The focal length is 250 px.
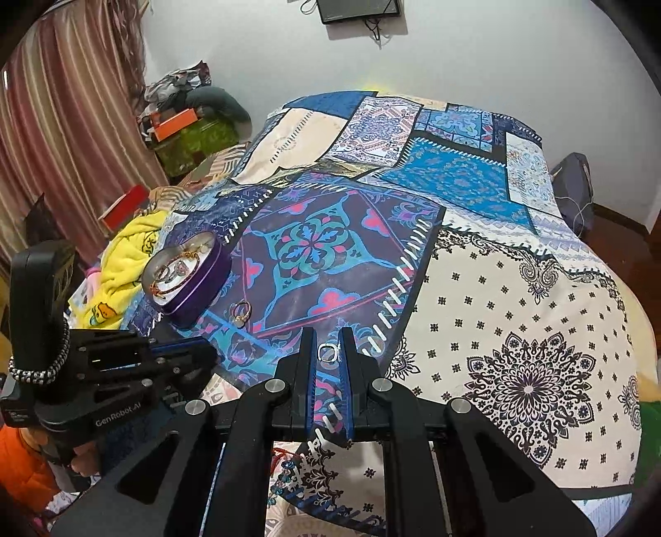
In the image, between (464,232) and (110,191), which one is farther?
(110,191)

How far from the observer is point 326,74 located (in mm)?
1103

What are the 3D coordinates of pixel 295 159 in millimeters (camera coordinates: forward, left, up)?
(533, 60, 257)

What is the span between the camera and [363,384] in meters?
0.077

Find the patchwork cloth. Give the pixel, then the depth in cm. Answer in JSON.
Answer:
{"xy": [495, 313], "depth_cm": 16.6}

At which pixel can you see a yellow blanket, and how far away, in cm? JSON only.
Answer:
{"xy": [123, 269], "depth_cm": 43.2}

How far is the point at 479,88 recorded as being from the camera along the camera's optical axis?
0.829 m

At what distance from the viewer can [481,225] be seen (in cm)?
23.8

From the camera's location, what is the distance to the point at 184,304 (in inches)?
7.94

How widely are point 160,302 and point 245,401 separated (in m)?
0.178

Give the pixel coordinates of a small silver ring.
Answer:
(326,354)

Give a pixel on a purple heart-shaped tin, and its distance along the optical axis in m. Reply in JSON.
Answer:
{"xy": [206, 284], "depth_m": 0.219}

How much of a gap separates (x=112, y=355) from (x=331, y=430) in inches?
6.53

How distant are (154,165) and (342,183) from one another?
1804 millimetres

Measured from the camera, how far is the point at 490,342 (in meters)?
0.158

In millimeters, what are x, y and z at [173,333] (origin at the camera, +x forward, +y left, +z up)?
(208, 141, -58)

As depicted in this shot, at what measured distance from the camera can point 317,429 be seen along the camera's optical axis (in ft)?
0.467

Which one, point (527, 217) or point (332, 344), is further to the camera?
point (527, 217)

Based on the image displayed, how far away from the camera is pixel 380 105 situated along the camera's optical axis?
571 mm

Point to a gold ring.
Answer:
(241,312)

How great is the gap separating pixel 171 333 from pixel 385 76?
142.2cm

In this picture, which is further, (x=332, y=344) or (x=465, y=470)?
(x=332, y=344)
